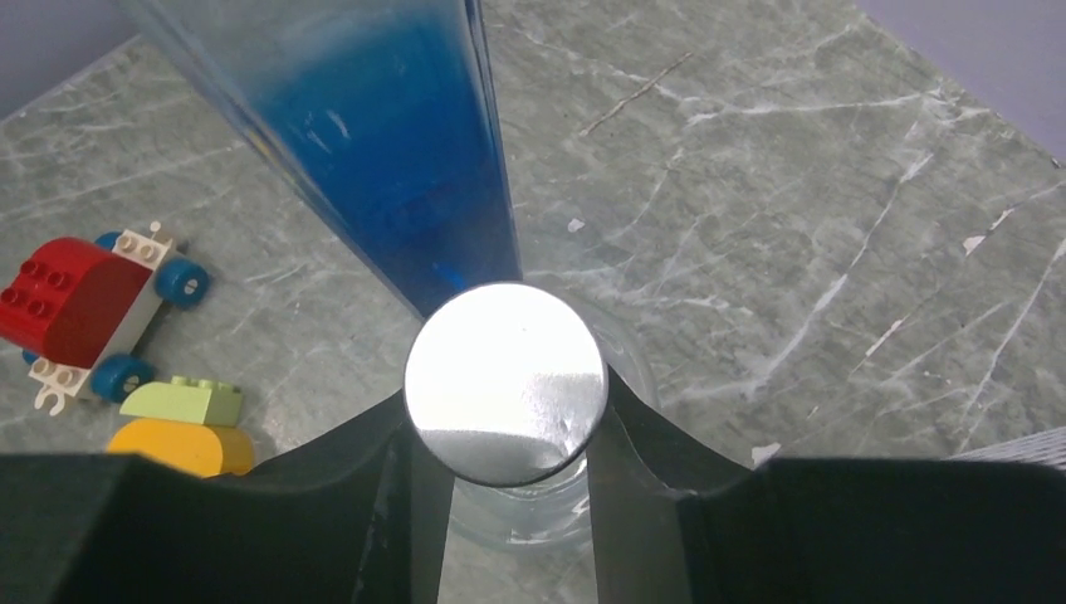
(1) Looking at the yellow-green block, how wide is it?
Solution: 2.4 cm, roughly.
